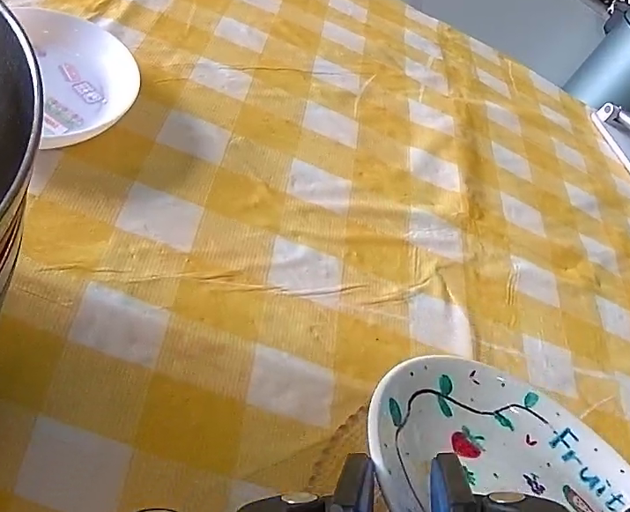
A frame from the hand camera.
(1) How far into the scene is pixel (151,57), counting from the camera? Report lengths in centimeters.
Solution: 31.0 cm
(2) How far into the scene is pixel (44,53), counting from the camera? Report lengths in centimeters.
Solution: 27.2 cm
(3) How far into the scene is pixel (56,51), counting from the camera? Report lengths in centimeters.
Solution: 27.5 cm
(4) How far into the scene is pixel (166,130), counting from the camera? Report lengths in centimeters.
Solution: 28.0 cm
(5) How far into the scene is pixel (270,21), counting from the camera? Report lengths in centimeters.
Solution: 38.7 cm
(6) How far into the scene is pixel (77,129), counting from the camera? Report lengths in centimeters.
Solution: 24.2 cm
